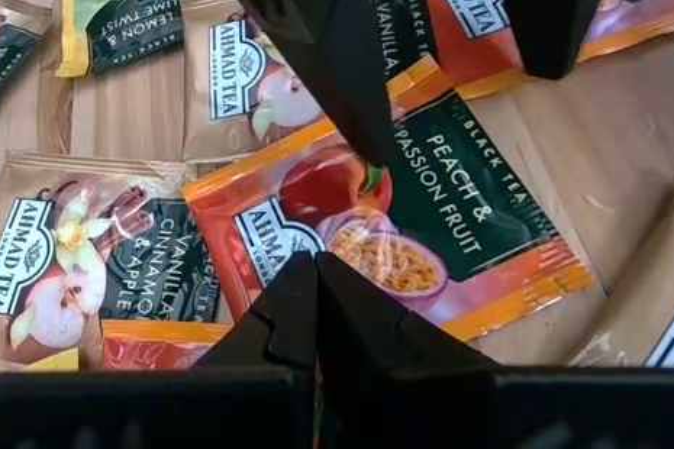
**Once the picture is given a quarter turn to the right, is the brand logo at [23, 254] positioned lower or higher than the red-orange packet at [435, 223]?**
Higher.

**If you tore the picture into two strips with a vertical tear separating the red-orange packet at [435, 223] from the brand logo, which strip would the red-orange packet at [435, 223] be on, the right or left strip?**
Right.

